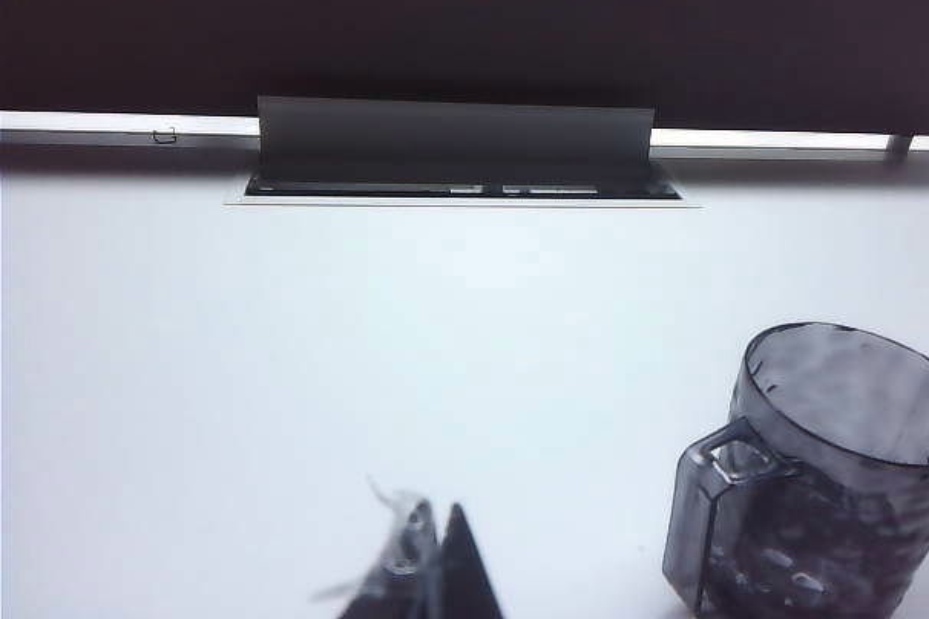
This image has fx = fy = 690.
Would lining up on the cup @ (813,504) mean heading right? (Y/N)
Y.

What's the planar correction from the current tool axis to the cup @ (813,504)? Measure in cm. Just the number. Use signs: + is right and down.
(10.4, 9.4)

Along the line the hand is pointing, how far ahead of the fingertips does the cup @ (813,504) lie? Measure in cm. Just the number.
8.8

